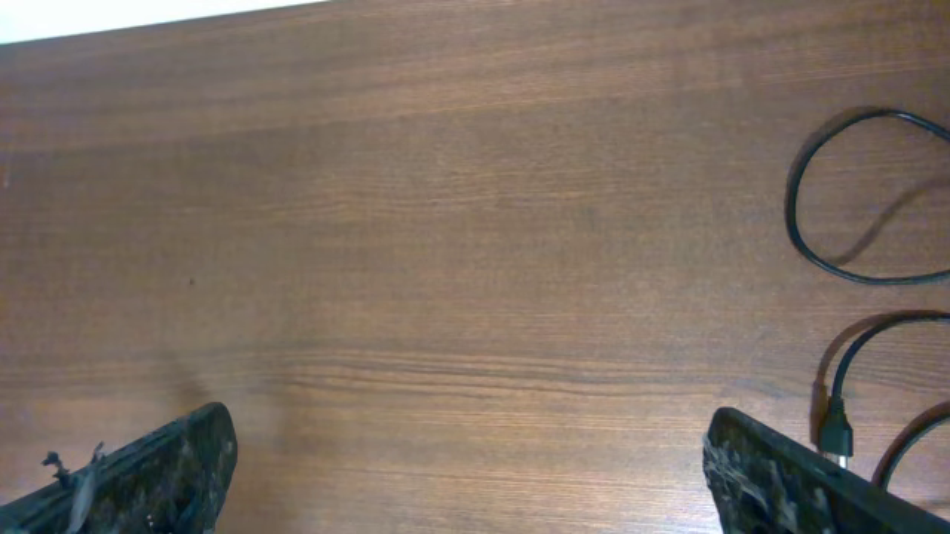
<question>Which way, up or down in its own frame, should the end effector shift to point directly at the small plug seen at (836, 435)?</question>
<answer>Down.</answer>
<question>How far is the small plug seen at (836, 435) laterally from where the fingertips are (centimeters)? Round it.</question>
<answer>28 centimeters right.</answer>
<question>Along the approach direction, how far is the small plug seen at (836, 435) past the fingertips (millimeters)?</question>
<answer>About 210 millimeters.</answer>
